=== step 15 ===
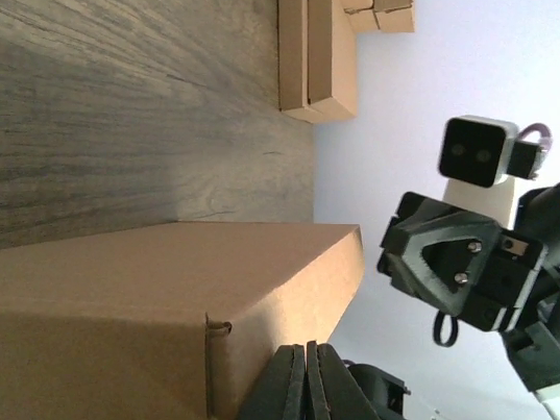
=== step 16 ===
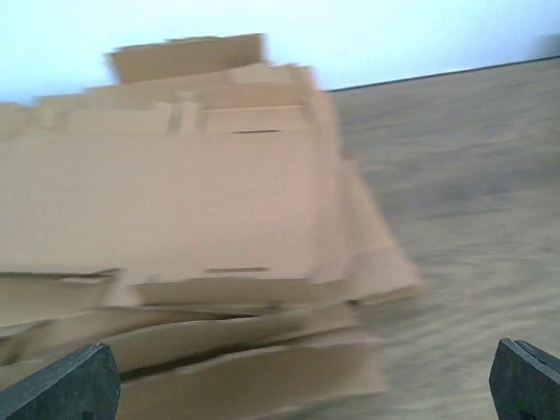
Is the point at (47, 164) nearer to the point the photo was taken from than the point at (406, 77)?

Yes.

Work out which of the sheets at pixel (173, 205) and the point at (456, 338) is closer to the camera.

The point at (456, 338).

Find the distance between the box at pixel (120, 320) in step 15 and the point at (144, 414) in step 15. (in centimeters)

Roughly 1.8 cm.

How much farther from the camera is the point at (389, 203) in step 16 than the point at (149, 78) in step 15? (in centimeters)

13.3 cm.

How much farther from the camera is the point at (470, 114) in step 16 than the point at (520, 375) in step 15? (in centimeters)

17.8 cm.

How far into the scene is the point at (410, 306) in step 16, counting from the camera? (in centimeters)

Roughly 31.5 cm.

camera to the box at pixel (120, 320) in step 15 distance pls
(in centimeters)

Roughly 7.6 cm.

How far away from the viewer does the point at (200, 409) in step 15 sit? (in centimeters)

Roughly 7.1 cm.

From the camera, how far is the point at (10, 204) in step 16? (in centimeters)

Roughly 39.0 cm.

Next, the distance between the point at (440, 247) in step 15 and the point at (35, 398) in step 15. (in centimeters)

Roughly 23.0 cm.

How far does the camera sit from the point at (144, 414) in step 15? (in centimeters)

Roughly 7.5 cm.

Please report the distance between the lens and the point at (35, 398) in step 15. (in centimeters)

Roughly 8.3 cm.

